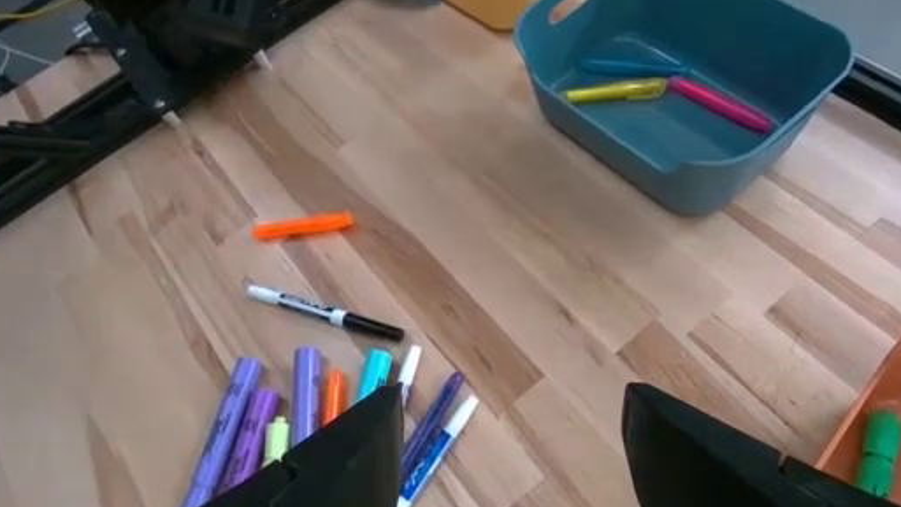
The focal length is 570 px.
To bring the orange marker at x=302, y=225 toward the green marker at x=880, y=444, should the gripper drag it rightward in the image?
A) no
B) yes
B

Would an on-camera flash light the orange marker at x=302, y=225 less strongly than the green marker at x=880, y=444?
A) no
B) yes
B

Scanning the picture right to left like Arabic text, which would you reach first, the green marker at x=880, y=444 or the orange marker at x=302, y=225?
A) the green marker
B) the orange marker
A

